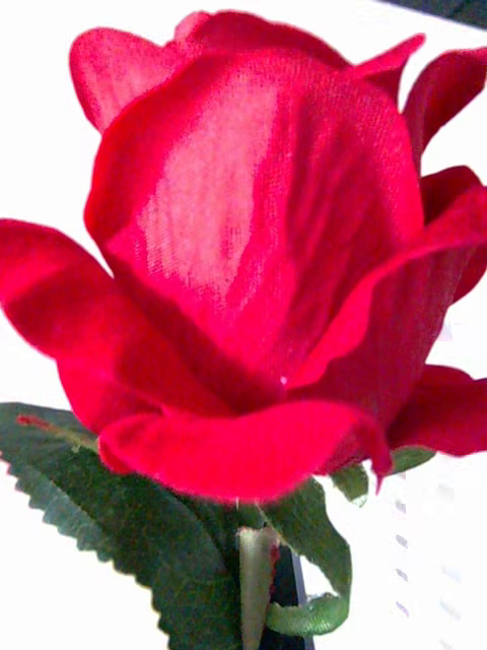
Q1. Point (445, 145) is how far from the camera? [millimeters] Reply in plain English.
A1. The depth of point (445, 145) is 335 mm.

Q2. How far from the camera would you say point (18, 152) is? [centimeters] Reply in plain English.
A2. Point (18, 152) lies at roughly 23.6 cm from the camera.

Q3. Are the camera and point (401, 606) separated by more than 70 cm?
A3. No.

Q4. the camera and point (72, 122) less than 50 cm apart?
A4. Yes.

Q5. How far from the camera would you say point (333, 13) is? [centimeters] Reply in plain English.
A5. In this image, the depth of point (333, 13) is roughly 30.1 cm.

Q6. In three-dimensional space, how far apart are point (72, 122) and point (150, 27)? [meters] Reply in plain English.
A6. The straight-line distance between point (72, 122) and point (150, 27) is 0.084 m.

